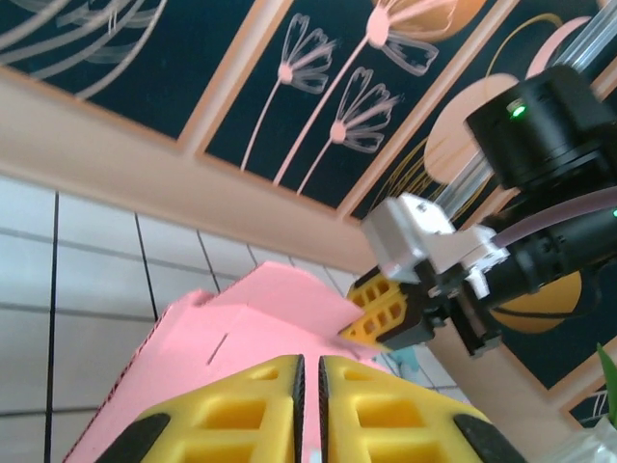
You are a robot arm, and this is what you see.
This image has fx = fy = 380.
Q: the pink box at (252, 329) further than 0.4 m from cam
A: no
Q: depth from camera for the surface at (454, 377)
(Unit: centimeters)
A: 80.8
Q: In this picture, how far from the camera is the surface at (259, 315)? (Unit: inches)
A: 8.3
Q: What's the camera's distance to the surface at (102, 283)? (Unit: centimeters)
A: 40.9
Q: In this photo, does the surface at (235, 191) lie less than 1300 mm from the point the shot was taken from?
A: yes
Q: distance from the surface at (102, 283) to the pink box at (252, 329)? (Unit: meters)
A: 0.276
